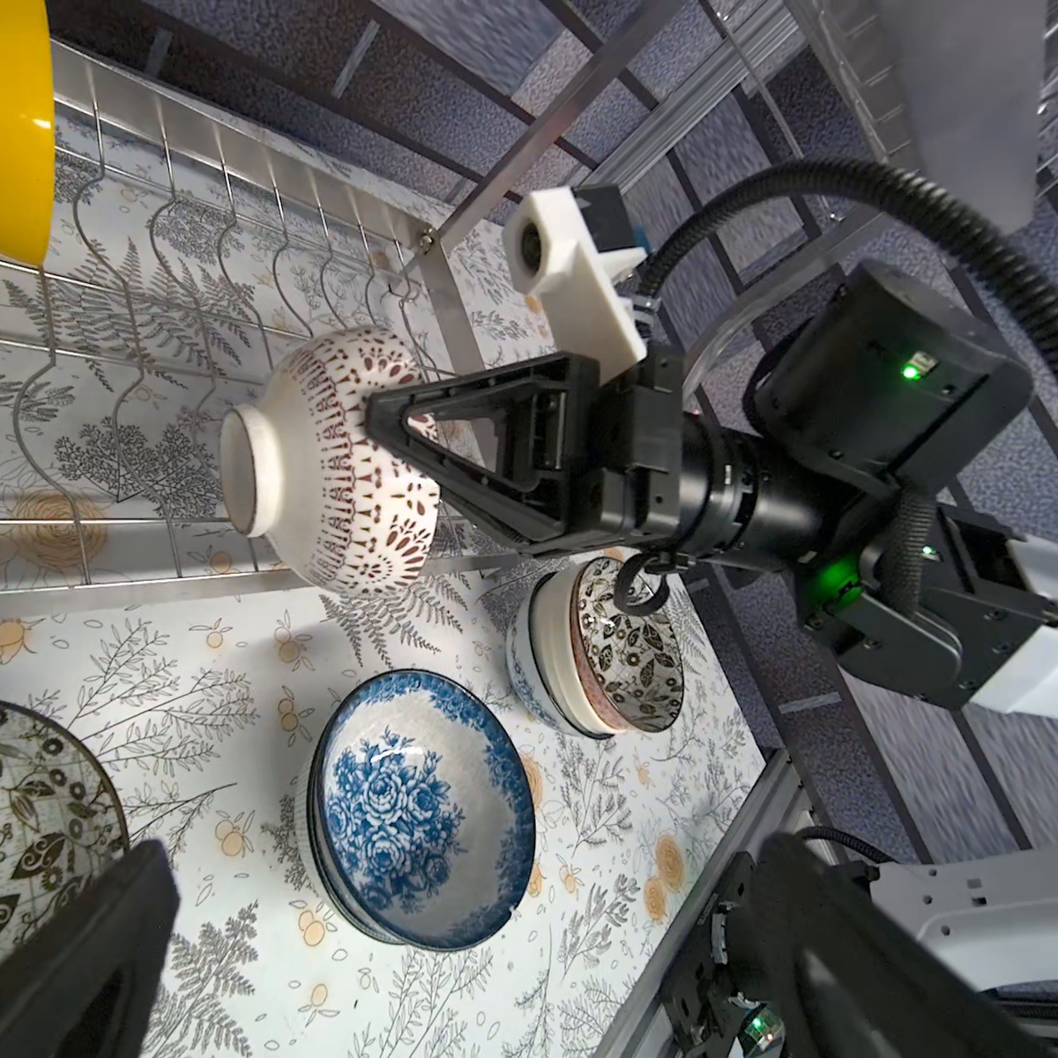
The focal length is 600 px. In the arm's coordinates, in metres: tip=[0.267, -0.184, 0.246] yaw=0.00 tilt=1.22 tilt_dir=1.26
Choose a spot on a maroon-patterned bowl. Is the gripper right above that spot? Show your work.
Maroon-patterned bowl: pixel (335, 477)
Going straight down, the gripper lands at: (83, 940)
Gap right in the image ≈ 0.004 m
Gap up in the image ≈ 0.126 m
Image right, in the arm's axes = (cos(yaw), sin(yaw)) = (cos(0.00), sin(0.00)) = (1.000, 0.000)
Image up, in the arm's axes = (-sin(yaw), cos(yaw)) = (0.000, 1.000)
Move = gap right × image right + gap up × image up = 0.004 × (1.000, 0.000) + 0.126 × (0.000, 1.000) = (0.004, 0.126) m
Target = tip + move = (0.267, -0.184) + (0.004, 0.126) = (0.271, -0.058) m
Length of the move = √(0.004² + 0.126²) = 0.126 m
Lined up (within 0.02 m)? 0.126 ≥ 0.02, so no
